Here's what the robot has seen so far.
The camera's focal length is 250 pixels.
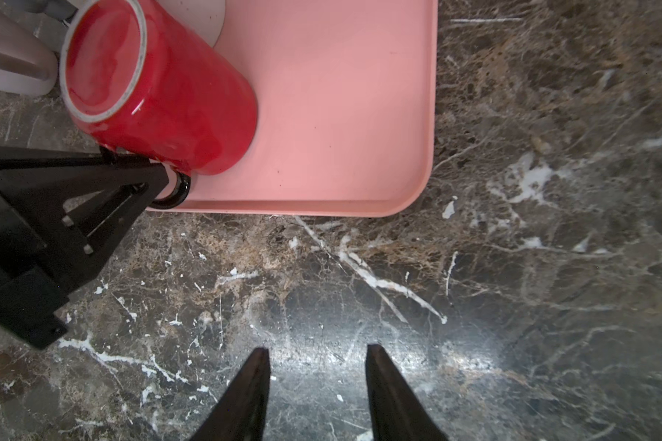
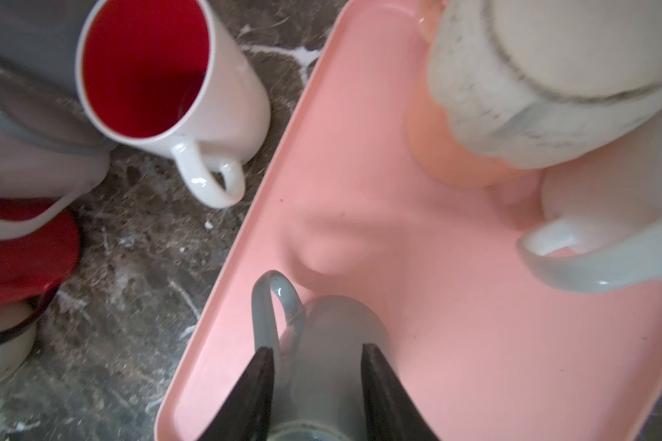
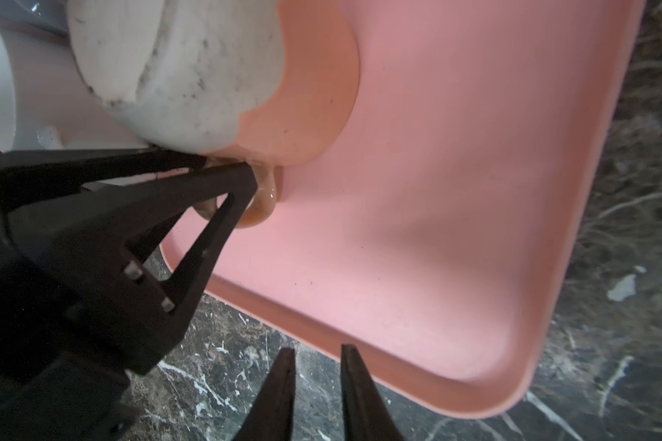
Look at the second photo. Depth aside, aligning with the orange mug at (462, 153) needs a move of 0.071 metres right and 0.060 metres up.
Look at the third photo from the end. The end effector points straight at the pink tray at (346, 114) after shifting 0.023 metres right and 0.070 metres up.
